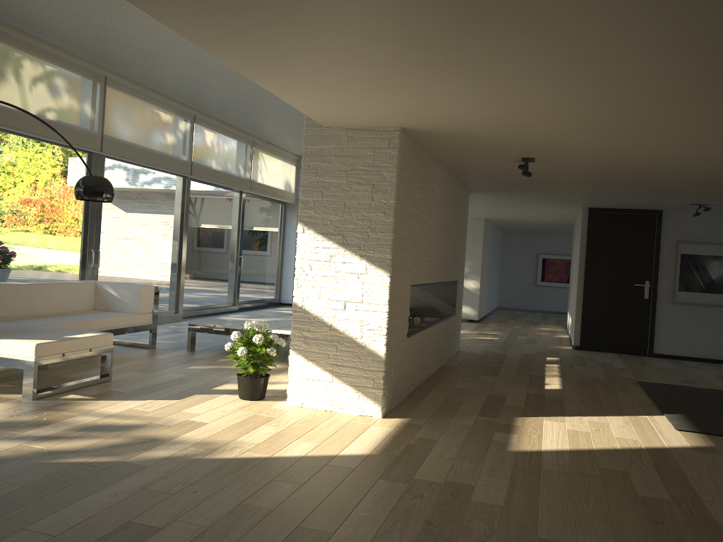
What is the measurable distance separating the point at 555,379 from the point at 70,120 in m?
5.73

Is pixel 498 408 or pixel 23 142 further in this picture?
pixel 23 142

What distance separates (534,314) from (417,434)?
38.1 feet

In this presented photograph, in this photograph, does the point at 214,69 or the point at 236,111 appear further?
the point at 236,111

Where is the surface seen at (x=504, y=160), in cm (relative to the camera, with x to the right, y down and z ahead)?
(119, -85, 522)

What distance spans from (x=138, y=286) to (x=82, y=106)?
226 cm

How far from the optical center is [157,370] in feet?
17.5

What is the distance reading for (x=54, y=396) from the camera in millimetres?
4212

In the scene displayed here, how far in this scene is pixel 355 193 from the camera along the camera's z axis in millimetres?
4259

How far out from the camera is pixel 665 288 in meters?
8.25

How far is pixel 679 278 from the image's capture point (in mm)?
8203

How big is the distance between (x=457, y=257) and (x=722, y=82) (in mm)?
4409

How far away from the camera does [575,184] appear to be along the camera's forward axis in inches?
251

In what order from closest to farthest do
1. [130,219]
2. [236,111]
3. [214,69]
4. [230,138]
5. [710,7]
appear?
[710,7], [214,69], [130,219], [236,111], [230,138]

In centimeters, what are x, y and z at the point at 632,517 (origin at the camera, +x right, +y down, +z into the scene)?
(119, 112, 275)

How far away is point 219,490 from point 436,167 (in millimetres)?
3546

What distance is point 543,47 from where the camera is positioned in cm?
251

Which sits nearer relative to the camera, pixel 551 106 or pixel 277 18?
pixel 277 18

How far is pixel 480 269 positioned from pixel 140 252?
20.2 feet

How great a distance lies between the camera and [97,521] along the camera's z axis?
238 cm

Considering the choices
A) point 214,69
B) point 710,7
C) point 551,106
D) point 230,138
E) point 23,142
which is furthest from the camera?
point 230,138

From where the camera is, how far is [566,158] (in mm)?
4939

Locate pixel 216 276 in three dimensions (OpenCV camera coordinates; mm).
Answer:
(-2365, 218, 10204)
